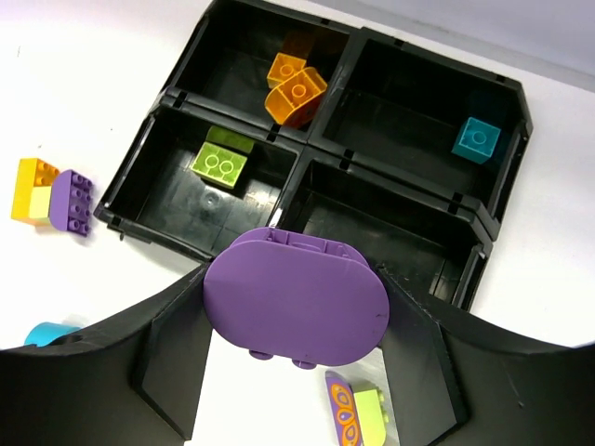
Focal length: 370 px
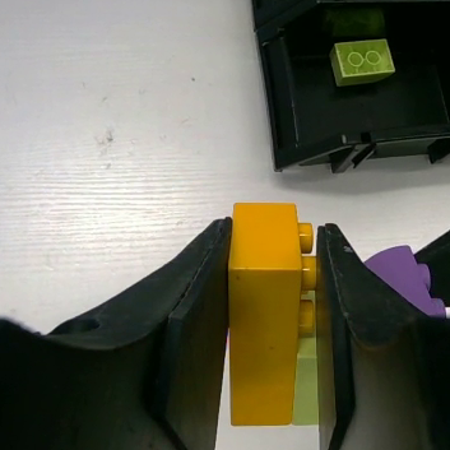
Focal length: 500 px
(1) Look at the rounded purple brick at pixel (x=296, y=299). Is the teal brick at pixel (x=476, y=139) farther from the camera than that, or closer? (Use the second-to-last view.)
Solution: Farther.
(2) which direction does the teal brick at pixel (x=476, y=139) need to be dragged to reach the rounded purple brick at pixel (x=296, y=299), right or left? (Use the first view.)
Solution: Left.
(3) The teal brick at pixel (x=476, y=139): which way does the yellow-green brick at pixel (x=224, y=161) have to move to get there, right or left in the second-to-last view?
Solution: Right.
